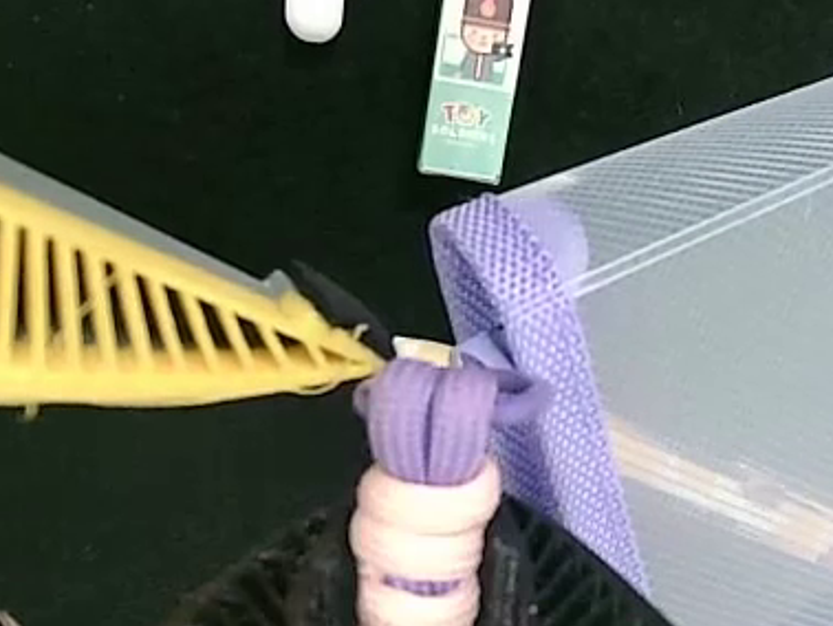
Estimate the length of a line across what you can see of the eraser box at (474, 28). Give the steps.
Actual size ≈ 1.6 cm
Endpoints: (439, 23), (522, 36)
Size in pixels = √((522 - 439)² + (36 - 23)²) = 84 px
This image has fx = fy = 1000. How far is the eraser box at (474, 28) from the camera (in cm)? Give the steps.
Distance = focal length × actual size / size in pixels = 1000 × 1.6 / 84 = 19.0 cm
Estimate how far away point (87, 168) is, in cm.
20.9
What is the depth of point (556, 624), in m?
0.111
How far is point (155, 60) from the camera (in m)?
0.204
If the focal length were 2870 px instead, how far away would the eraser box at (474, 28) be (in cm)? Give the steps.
Distance = focal length × actual size / size in pixels = 2870 × 1.6 / 84 = 54.7 cm
